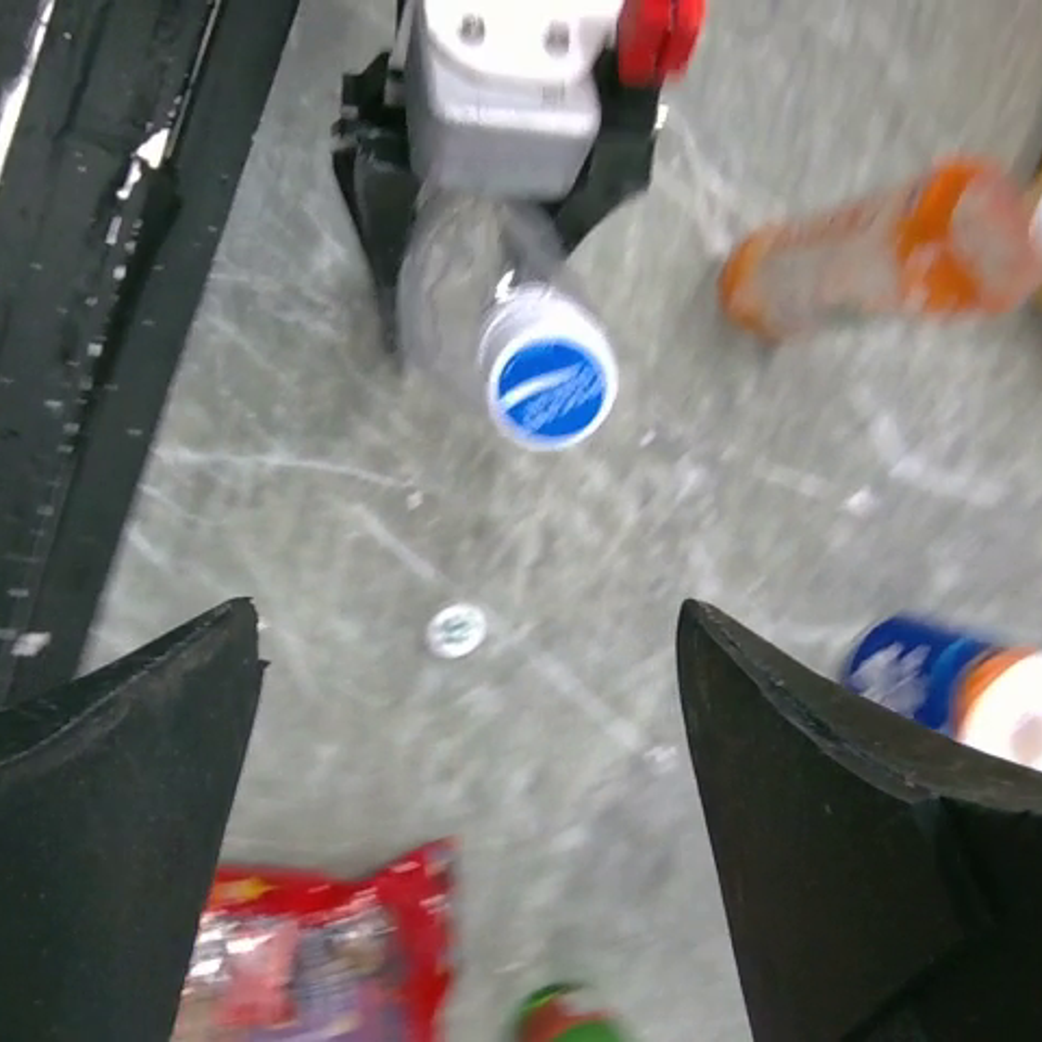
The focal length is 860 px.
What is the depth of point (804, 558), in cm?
54.5
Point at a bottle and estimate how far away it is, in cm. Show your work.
Position in the image: (964, 239)
Edge pixels: (921, 179), (937, 315)
Apparent size = √((937 - 921)² + (315 - 179)²) = 137 px
Real size ≈ 5.7 cm
Distance = focal length · real size / apparent size = 860 · 5.7 / 137 = 35.8 cm
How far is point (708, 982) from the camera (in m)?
0.560
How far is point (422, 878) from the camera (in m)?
0.474
